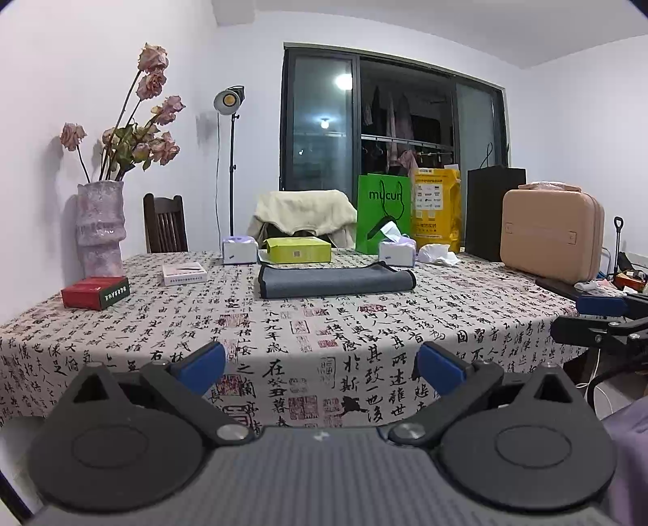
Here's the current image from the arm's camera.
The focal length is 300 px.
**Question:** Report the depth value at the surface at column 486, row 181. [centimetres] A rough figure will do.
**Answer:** 91 centimetres

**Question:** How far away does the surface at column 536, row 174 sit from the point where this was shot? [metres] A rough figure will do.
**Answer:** 2.70 metres

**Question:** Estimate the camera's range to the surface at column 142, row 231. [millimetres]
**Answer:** 1053 millimetres

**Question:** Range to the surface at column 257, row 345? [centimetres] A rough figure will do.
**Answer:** 34 centimetres

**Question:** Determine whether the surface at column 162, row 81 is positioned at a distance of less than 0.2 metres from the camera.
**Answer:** no

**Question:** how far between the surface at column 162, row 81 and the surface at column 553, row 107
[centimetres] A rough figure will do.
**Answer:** 417 centimetres

